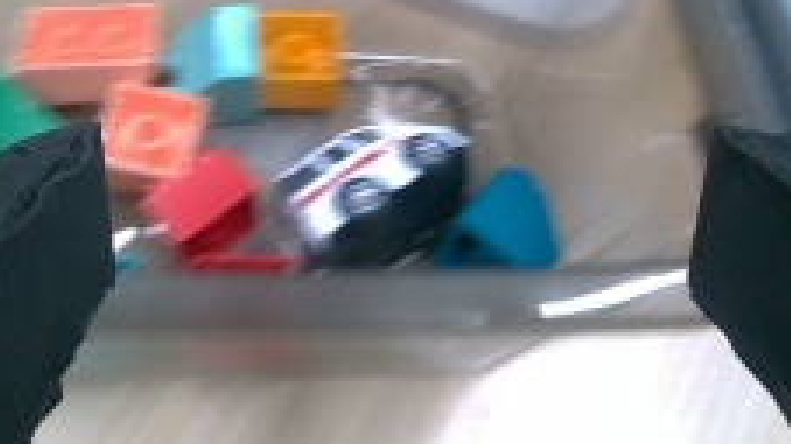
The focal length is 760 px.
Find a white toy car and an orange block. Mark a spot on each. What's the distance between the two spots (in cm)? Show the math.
White toy car: pixel (369, 197), depth: about 22.9 cm
Orange block: pixel (85, 47), depth: about 27.3 cm
Offset across the image: about 11.2 cm
Depth offset = 27.3 - 22.9 = 4.4 cm
Total distance = sqrt(offset across the image^2 + depth offset^2) = sqrt(11.2^2 + 4.4^2) = 12.0 cm
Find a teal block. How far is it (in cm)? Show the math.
Location: (215, 50)
Edge pixels: (215, 8), (215, 120)
Span in pixels = 120 - 8 = 112 px
Physical span: about 4.0 cm
Distance from the camera = focal length * physical span / span in pixels = 760 * 4.0 / 112 = 27.1 cm
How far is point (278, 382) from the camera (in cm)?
24.6
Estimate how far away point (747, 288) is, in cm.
8.8
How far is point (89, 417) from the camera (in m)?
0.237
